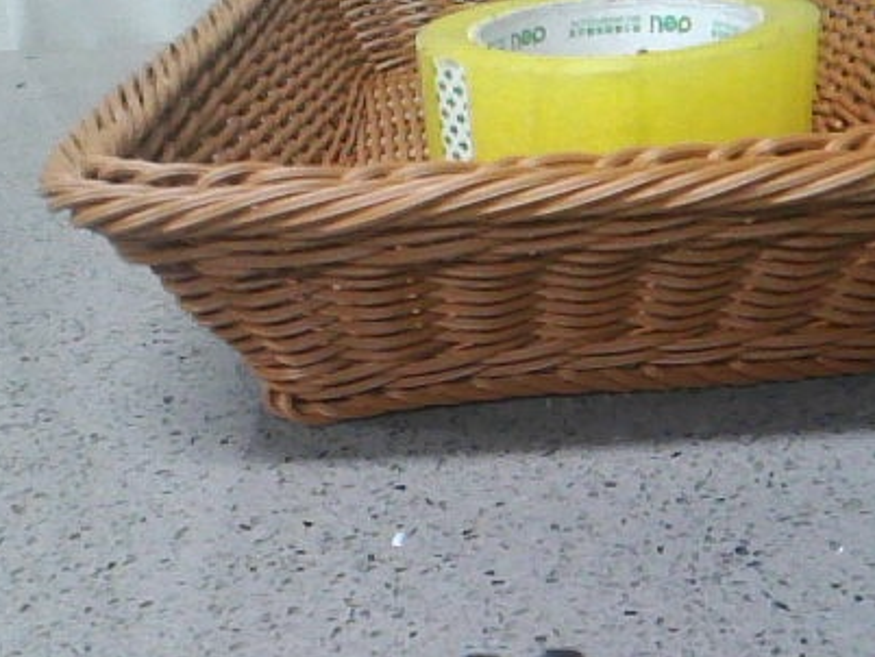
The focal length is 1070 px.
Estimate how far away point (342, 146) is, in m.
0.391
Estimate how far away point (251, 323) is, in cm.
22.7
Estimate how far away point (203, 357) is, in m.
0.290
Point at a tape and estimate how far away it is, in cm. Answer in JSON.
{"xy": [527, 75], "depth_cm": 26.2}
